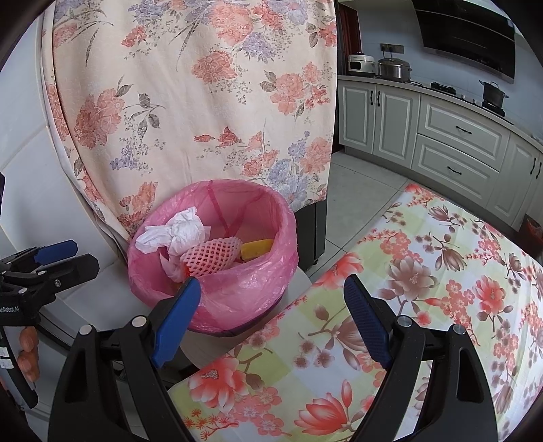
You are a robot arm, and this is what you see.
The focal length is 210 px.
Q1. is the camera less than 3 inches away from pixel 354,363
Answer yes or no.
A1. no

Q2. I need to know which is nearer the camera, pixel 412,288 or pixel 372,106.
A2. Pixel 412,288, by the look of it.

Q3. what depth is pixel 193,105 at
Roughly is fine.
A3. Looks like 13 inches.

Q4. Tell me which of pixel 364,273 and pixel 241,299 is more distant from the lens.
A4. Pixel 364,273 sits farther back.

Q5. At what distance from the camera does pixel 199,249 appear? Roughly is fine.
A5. Roughly 13 inches from the viewpoint.

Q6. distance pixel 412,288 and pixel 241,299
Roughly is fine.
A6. 9 inches

